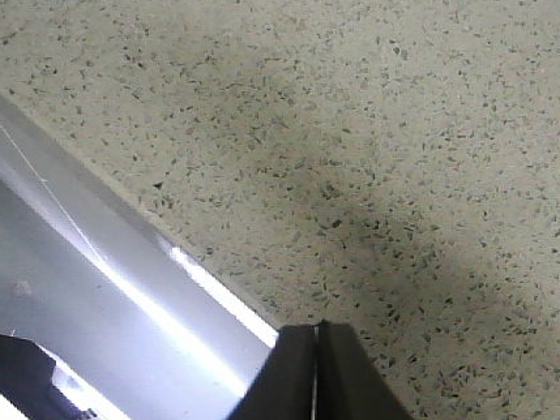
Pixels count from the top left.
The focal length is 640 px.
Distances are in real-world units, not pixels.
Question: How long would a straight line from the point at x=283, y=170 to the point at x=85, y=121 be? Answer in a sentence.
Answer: As the crow flies, the point at x=283, y=170 to the point at x=85, y=121 is 77 mm.

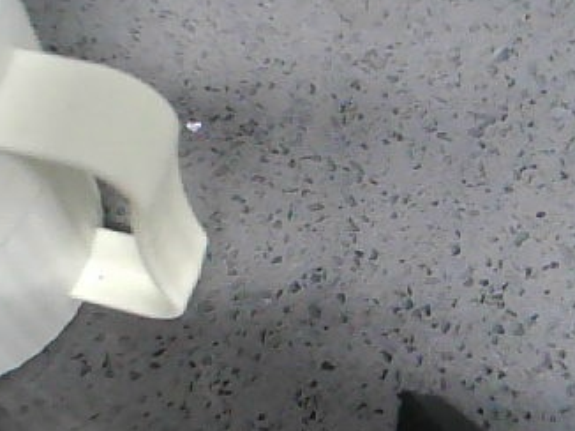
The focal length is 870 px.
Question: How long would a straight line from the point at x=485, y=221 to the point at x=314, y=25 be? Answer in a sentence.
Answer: As the crow flies, the point at x=485, y=221 to the point at x=314, y=25 is 73 mm.

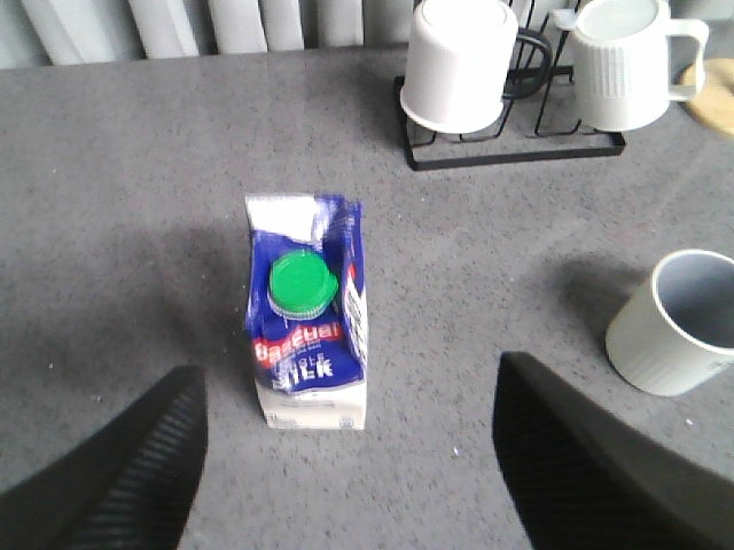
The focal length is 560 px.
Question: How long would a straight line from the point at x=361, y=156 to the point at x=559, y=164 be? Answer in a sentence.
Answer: As the crow flies, the point at x=361, y=156 to the point at x=559, y=164 is 210 mm.

